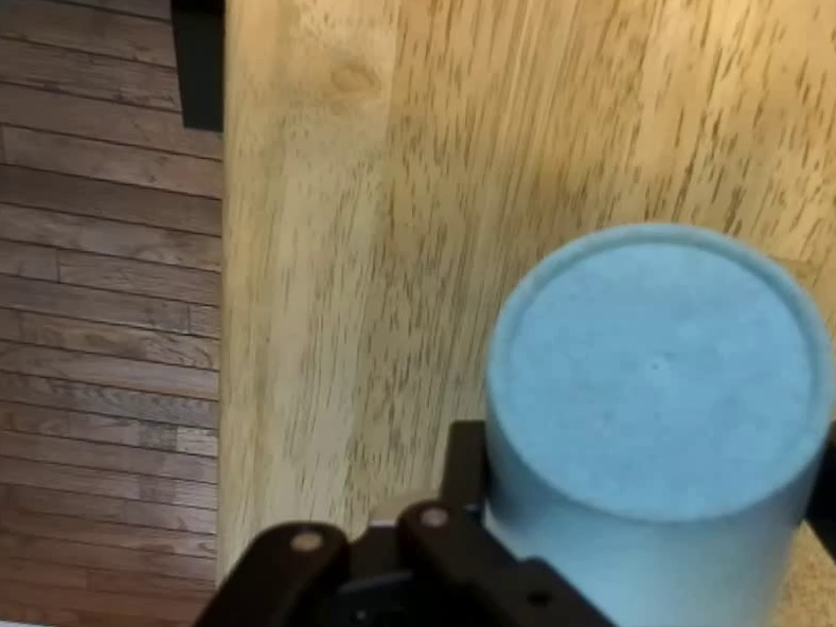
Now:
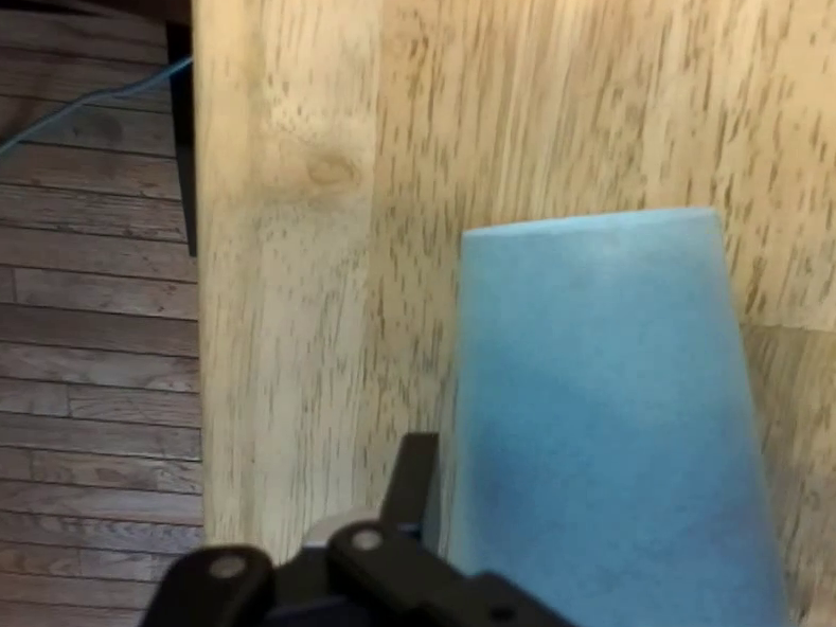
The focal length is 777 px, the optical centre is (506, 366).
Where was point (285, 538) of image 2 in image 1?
[293, 413]
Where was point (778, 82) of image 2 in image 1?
[771, 25]
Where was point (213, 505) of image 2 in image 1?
[229, 378]
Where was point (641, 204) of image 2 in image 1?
[636, 130]
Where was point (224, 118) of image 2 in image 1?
[255, 19]
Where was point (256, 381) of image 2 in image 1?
[274, 268]
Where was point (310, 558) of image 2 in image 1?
on the gripper
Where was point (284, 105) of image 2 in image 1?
[312, 11]
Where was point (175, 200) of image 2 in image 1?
[169, 67]
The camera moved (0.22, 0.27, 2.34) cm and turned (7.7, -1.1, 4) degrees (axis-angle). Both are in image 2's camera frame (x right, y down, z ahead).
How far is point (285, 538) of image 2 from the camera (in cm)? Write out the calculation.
Match in image 1: (293, 413)
Lens distortion: small
Corrected for the turn = (293, 413) rotated by (-7.7, 1.1, -4) degrees = (313, 533)
Shift in x = 313 - 285 = 28 px
Pixels from centre = 313 - 506 = -193 px
Depth = (focal length * move right - pixels from centre * move ahead) / shift = (777 * 0.22 - (-193) * 2.34) / 28 = (170.94 - (-451.62)) / 28 = 622.56 / 28 = 22.2 cm
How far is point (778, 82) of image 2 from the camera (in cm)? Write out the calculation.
Match in image 1: (771, 25)
Lens distortion: small
Corrected for the turn = (771, 25) rotated by (-7.7, 1.1, -4) degrees = (754, 124)
Shift in y = 124 - 82 = 42 px
Pixels from centre = 124 - 366 = -242 px
Depth = (focal length * move down - pixels from centre * move ahead) / shift = (777 * 0.27 - (-242) * 2.34) / 42 = (209.79 - (-566.28)) / 42 = 776.07 / 42 = 18.5 cm
